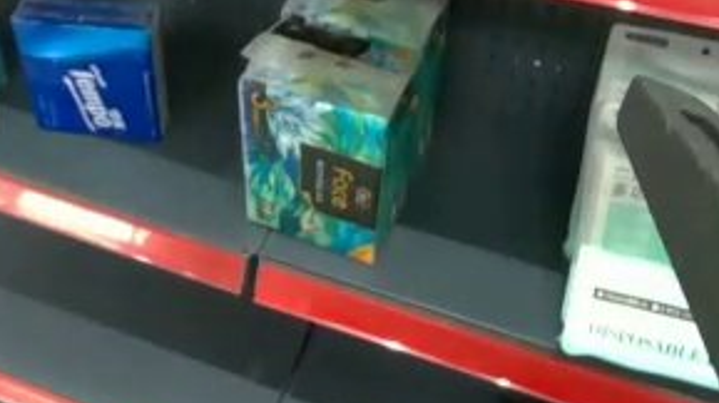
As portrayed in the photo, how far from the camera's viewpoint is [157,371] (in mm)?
1065

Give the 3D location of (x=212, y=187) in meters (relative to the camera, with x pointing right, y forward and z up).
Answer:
(-0.149, 0.822, 0.014)

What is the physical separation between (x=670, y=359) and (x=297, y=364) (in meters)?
0.514

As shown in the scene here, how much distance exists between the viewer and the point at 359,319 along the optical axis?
75.3 cm

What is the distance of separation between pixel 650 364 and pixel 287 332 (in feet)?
1.751

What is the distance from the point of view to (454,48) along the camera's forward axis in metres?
0.876

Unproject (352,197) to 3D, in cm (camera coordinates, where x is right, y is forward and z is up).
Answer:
(-0.8, 71.3, 0.4)

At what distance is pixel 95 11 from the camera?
0.768 meters

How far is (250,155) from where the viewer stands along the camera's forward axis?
2.374 ft

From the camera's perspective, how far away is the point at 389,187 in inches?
28.23

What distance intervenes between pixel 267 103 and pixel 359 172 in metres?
0.095

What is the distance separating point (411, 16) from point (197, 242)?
0.288 m

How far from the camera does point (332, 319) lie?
0.760 metres

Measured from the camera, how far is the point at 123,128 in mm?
844

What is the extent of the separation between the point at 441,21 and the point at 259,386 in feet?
1.802

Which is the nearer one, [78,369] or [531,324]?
[531,324]

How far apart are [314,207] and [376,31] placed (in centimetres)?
16.5

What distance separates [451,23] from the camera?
856 mm

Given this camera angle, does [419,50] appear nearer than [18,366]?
Yes

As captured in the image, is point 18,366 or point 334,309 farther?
point 18,366

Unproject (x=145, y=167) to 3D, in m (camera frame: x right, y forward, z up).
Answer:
(-0.223, 0.834, 0.034)
